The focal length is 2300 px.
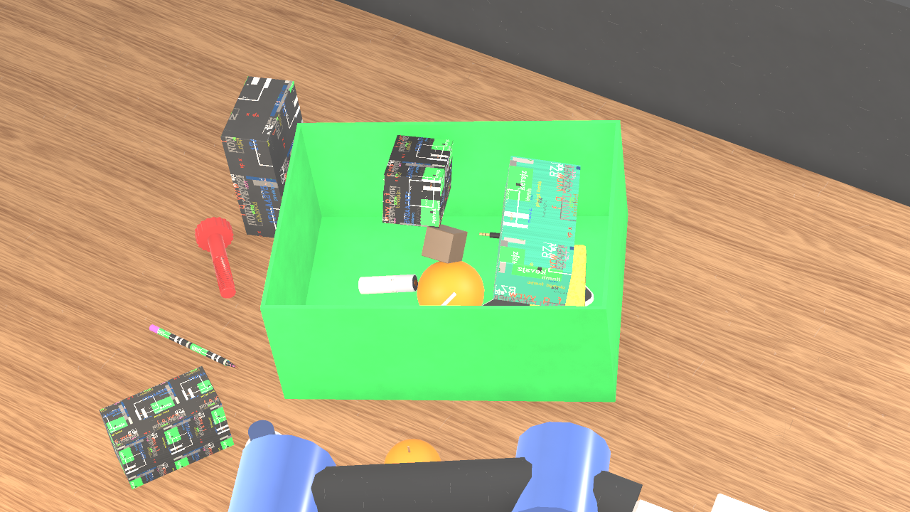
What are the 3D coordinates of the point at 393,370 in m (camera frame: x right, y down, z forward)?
(-0.073, 0.135, 2.717)

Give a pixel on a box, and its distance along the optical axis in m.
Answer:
[167, 427], 2.668 m

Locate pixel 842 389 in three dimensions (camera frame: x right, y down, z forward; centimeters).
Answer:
(45.4, 15.6, 269.5)

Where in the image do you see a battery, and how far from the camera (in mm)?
(388,284), 2782 mm

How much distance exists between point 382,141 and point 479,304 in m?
0.243

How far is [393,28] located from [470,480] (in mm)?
1245

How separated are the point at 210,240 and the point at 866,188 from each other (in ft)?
2.728

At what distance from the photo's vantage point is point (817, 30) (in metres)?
2.748

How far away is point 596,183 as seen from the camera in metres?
2.872

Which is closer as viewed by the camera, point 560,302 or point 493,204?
point 560,302

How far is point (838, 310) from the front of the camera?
277.5 cm

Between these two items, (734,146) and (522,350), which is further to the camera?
(734,146)

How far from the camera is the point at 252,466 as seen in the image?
206.2 centimetres

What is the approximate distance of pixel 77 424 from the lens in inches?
109.85

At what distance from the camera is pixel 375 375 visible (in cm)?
272.7

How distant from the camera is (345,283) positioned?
2890mm

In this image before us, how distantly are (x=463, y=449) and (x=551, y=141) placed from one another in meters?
0.402

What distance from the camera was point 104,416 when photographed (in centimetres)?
268.6

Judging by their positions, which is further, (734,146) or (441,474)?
(734,146)
